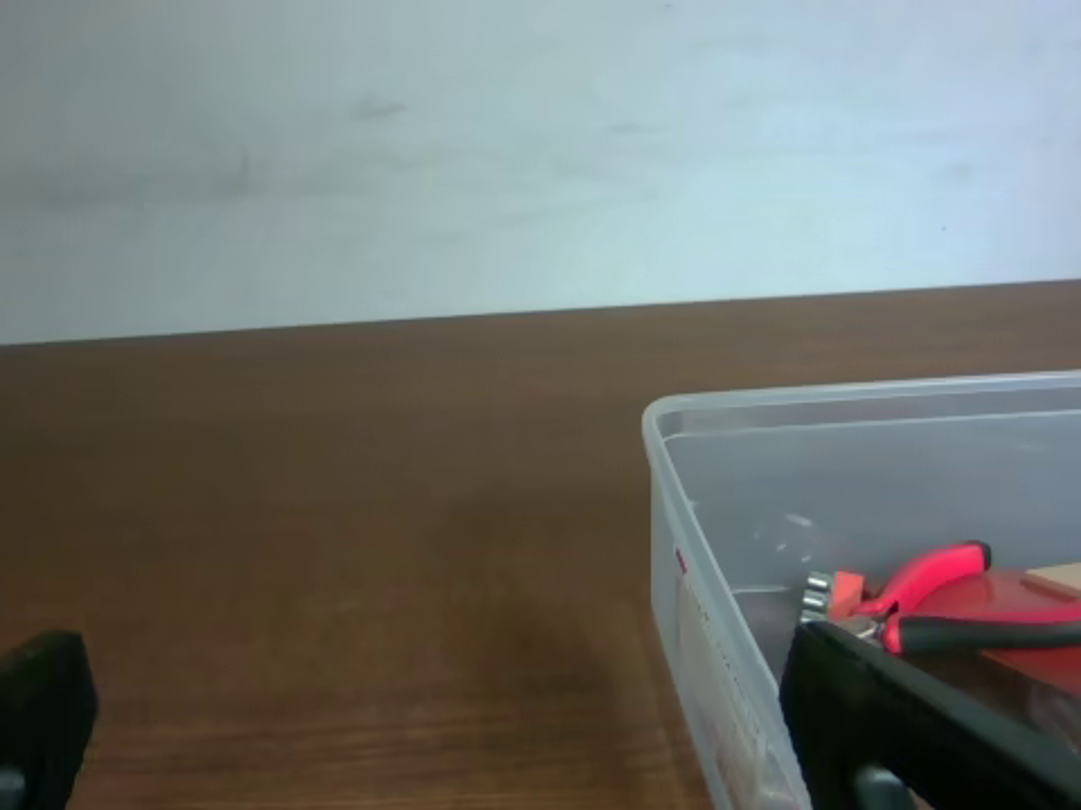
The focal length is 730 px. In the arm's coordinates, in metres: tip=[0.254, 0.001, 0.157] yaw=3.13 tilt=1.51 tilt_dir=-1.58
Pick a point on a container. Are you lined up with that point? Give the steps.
Container: at (838, 475)
Where the gripper would land if lowered straight down: below the picture
Offset right in the picture ~ 0.157 m
Offset up in the picture ~ 0.180 m
Picture right, in the arm's axes = (cos(yaw), sin(yaw)) = (cos(3.13), sin(3.13)) = (-1.000, 0.012)
Picture up, in the arm's axes = (-sin(yaw), cos(yaw)) = (-0.012, -1.000)
Move = offset right * picture right + offset up * picture up = 0.157 * (-1.000, 0.012) + 0.180 * (-0.012, -1.000) = (-0.159, -0.178) m
New position = tip + move = (0.254, 0.001) + (-0.159, -0.178) = (0.095, -0.177) m
Distance to move = sqrt((-0.159)**2 + (-0.178)**2) = 0.239 m
Lined up (within 0.02 m)? 0.239 >= 0.02, so no
